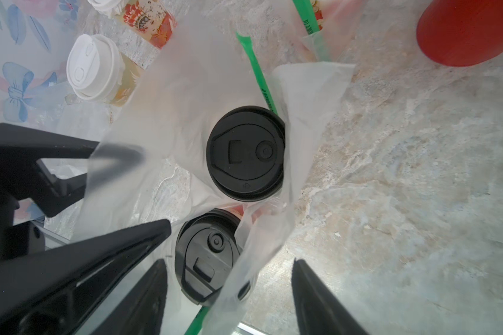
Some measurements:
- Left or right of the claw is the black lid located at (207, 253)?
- left
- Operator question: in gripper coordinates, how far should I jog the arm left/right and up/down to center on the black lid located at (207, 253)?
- left 2.6 cm, then down 7.8 cm
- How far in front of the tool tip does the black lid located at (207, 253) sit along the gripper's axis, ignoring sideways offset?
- 7.2 cm
